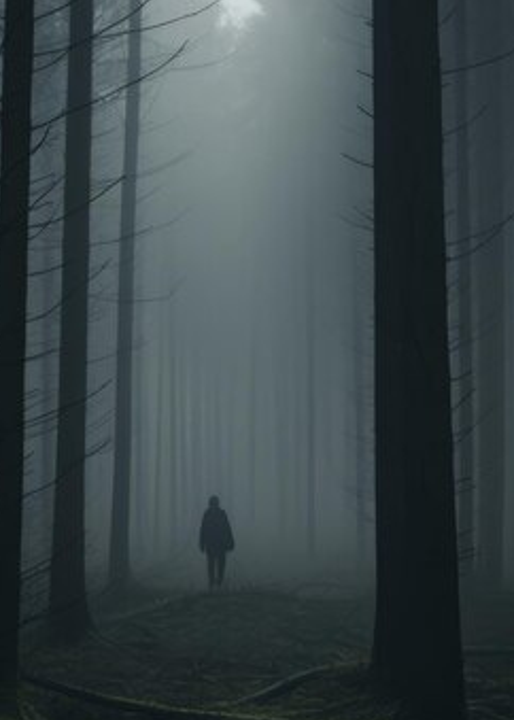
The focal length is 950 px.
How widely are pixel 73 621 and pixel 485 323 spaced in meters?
9.92

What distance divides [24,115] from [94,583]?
12487 millimetres

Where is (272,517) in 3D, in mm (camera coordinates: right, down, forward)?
(755, 7616, 45908)

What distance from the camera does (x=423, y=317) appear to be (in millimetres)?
6515

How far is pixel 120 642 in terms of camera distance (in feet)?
37.9

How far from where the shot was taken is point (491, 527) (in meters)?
17.4

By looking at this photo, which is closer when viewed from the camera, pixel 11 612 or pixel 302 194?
pixel 11 612

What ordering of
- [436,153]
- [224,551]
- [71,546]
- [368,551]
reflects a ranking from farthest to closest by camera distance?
1. [368,551]
2. [224,551]
3. [71,546]
4. [436,153]

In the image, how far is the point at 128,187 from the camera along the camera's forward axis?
1792cm

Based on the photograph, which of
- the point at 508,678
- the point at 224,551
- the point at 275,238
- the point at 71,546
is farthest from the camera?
the point at 275,238

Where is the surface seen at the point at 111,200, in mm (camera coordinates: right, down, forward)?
(-3757, -4098, 24432)

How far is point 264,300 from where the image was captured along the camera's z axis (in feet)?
126

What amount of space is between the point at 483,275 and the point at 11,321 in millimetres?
12767

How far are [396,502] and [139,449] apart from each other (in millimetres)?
27665

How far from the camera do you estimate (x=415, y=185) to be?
21.8 feet

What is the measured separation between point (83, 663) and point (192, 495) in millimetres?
35167

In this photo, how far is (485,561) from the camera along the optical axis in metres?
17.7

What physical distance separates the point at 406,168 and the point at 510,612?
961cm

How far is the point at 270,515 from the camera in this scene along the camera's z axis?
46655mm

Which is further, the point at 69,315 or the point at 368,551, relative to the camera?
the point at 368,551

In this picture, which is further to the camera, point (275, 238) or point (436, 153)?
point (275, 238)

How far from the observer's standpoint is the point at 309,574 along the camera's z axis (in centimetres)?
2323

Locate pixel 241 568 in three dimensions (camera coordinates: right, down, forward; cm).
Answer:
(-42, 534, 2426)
